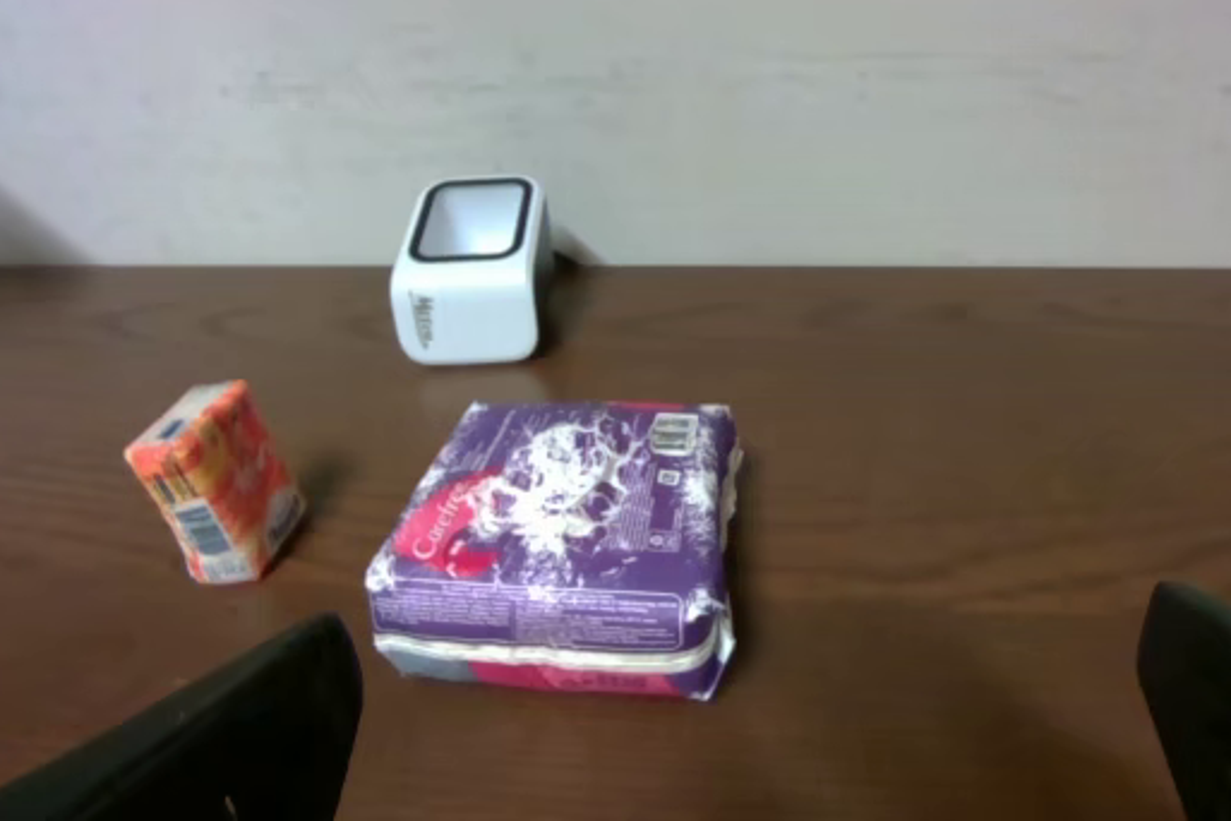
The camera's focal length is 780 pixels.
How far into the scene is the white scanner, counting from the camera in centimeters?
46.5cm.

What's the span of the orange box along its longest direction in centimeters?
8.0cm.

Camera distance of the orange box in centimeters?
30.6cm.

